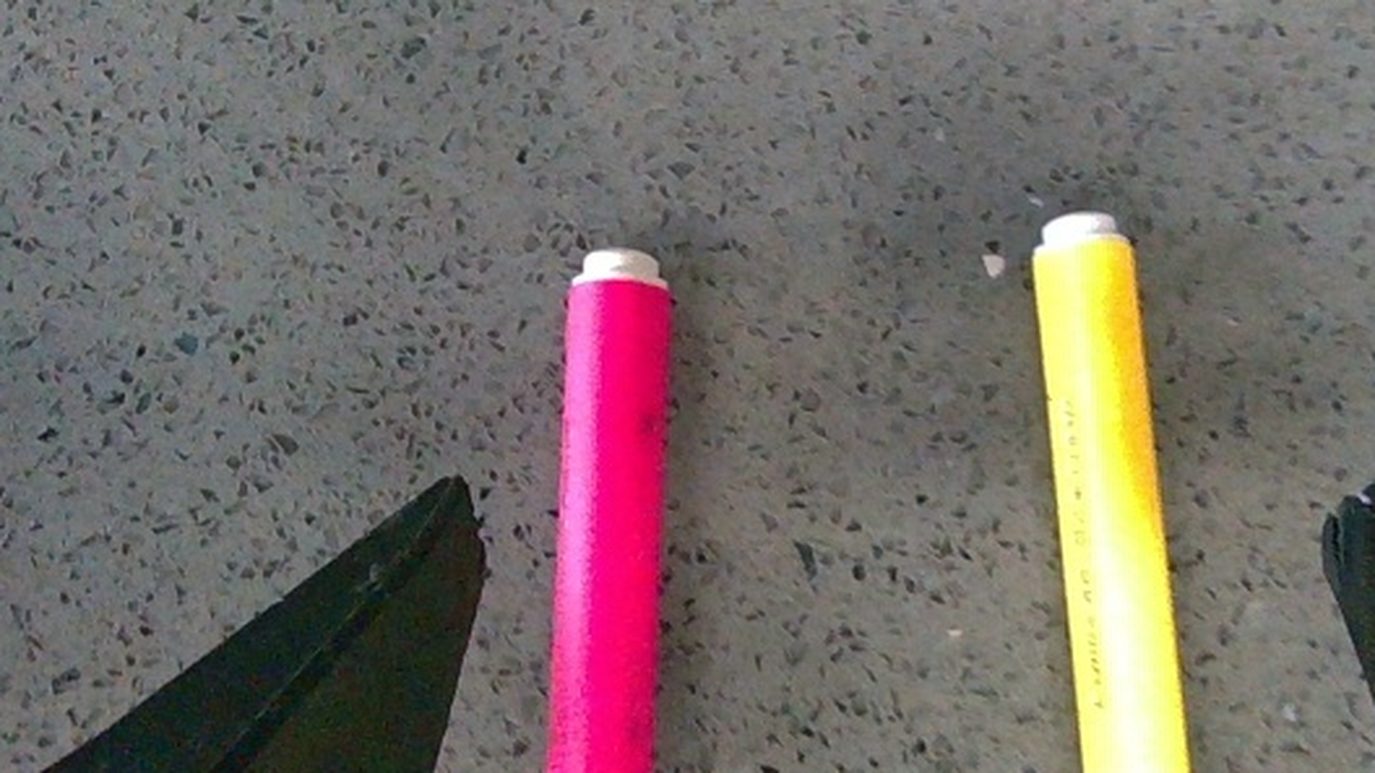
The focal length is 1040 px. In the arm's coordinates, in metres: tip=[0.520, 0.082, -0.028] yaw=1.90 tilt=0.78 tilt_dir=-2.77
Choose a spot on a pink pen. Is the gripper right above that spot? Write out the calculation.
Pink pen: at (605, 644)
Spot straight below the gripper: (864, 527)
Offset right in the picture ~ -0.036 m
Offset up in the picture ~ -0.016 m
Picture right, in the arm's axes = (cos(yaw), sin(yaw)) = (cos(1.90), sin(1.90)) = (-0.323, 0.946)
Picture up, in the arm's axes = (-sin(yaw), cos(yaw)) = (-0.946, -0.323)
Move = offset right * picture right + offset up * picture up = -0.036 * (-0.323, 0.946) + (-0.016) * (-0.946, -0.323) = (0.027, -0.029) m
Goal = tip + move = (0.520, 0.082) + (0.027, -0.029) = (0.547, 0.053) m
Distance to move = sqrt(0.027**2 + (-0.029)**2) = 0.040 m
Lined up (within 0.02 m)? 0.040 >= 0.02, so no
